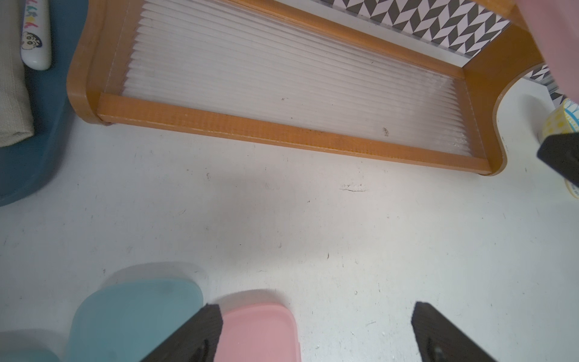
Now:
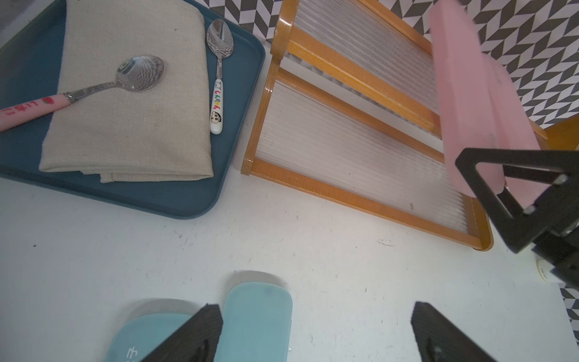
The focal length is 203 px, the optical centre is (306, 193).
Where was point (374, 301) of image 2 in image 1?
[340, 267]
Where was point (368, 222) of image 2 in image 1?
[323, 164]
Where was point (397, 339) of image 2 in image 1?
[379, 311]
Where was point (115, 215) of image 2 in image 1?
out of view
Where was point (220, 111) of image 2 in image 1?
[39, 31]
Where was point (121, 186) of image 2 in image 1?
out of view
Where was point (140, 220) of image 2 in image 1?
out of view
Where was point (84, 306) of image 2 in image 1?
out of view
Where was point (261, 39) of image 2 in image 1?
out of view
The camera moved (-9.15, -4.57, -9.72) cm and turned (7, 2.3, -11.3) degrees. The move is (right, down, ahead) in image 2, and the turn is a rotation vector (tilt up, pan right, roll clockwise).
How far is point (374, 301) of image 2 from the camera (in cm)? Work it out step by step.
Same point in image 1: (340, 267)
Lens distortion: small, but non-square pixels can throw off triangulation
Depth ~ 30.8 cm
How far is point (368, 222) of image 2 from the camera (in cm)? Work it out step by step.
Same point in image 1: (323, 164)
Lens distortion: small
With the camera's turn undone = (323, 164) rotated by (-7, -2.3, 11.3) degrees = (318, 192)
Disparity in x = 318 - 368 = -50 px
Pixels from centre = 318 - 306 = 12 px
Depth = (focal length * move right - pixels from centre * move ahead) / disparity = (203 * (-9.15) - 12 * (-9.72)) / (-50) = (-1857.45 - (-116.64)) / (-50) = -1740.81 / (-50) = 34.8 cm
